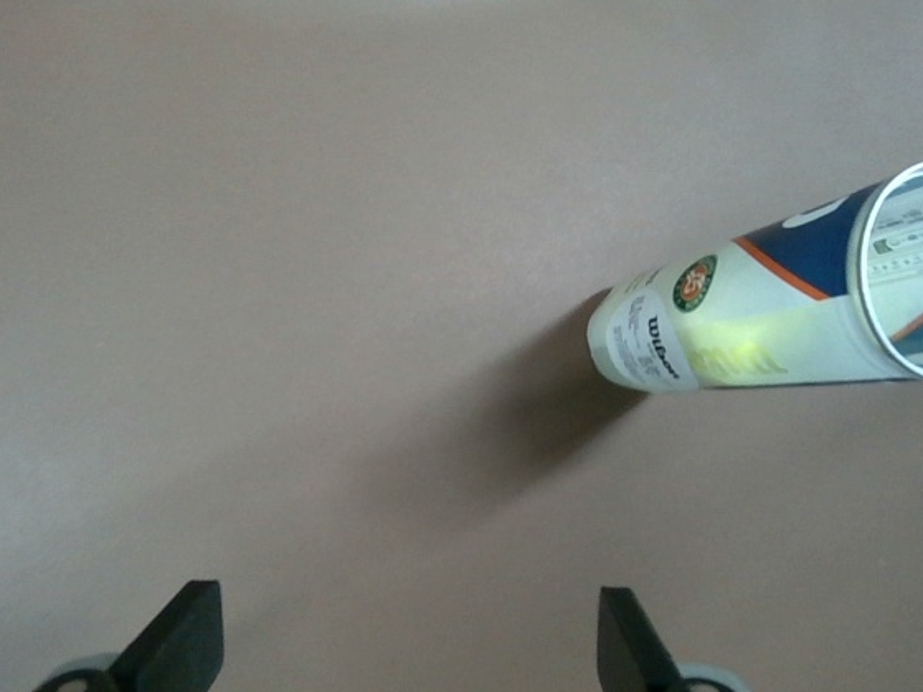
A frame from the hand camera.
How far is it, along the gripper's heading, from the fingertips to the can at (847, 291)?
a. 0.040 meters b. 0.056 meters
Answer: b
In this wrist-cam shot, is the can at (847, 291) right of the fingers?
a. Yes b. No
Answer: a
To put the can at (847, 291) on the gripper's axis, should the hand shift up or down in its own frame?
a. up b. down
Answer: a
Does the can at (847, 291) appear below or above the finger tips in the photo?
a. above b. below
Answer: a
